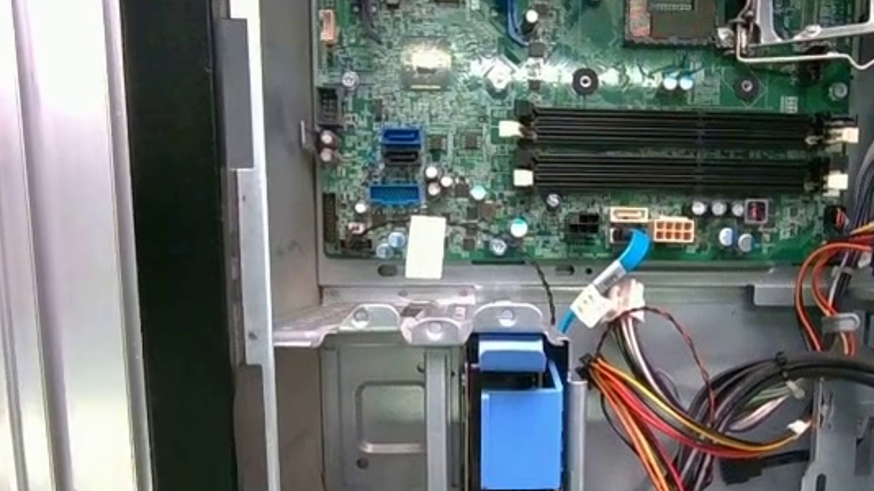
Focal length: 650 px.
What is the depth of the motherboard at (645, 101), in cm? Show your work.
Physical size ≈ 24.0 cm
Opposite edges: (318, 101), (846, 101)
Apparent size = 846 - 318 = 528 px
Distance = focal length * physical size / apparent size = 650 * 24.0 / 528 = 29.5 cm
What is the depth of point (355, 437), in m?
0.32
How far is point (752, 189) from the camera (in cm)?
29.6
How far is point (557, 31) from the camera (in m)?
0.29
